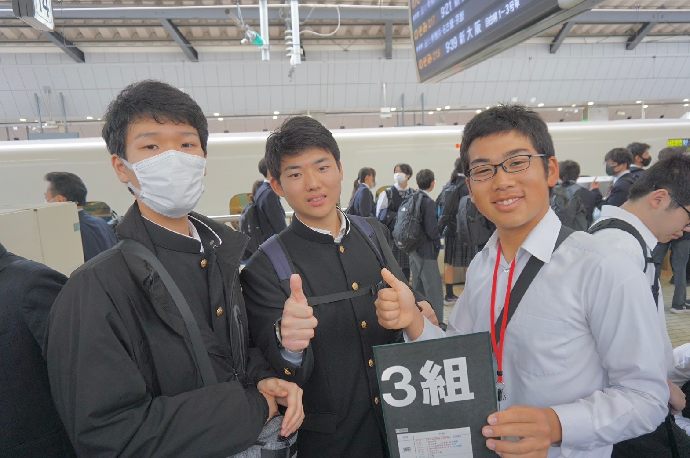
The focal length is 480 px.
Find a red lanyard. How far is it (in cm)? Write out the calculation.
Location: (505, 317)
Edges: (499, 243), (499, 400)
Size in pixels = 400 - 243 = 157 px
Actual size ≈ 29.3 cm
Distance from the camera = focal length * actual size / size in pixels = 480 * 29.3 / 157 = 89.6 cm
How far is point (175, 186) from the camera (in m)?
0.900
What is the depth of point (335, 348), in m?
1.037
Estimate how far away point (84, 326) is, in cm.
74.1
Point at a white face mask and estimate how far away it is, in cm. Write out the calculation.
Location: (169, 182)
Edges: (127, 183), (203, 185)
Size in pixels = sqrt((203 - 127)^2 + (185 - 183)^2) = 76 px
Actual size ≈ 14.2 cm
Distance from the camera = focal length * actual size / size in pixels = 480 * 14.2 / 76 = 89.7 cm
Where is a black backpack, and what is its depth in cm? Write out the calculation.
Location: (251, 227)
Edges: (250, 256), (257, 192)
Size in pixels = sqrt((257 - 250)^2 + (256 - 192)^2) = 64 px
Actual size ≈ 41.9 cm
Distance from the camera = focal length * actual size / size in pixels = 480 * 41.9 / 64 = 314.2 cm
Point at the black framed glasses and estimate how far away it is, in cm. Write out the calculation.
Location: (504, 165)
Edges: (469, 175), (545, 155)
Size in pixels = sqrt((545 - 469)^2 + (175 - 155)^2) = 79 px
Actual size ≈ 15.2 cm
Distance from the camera = focal length * actual size / size in pixels = 480 * 15.2 / 79 = 92.4 cm
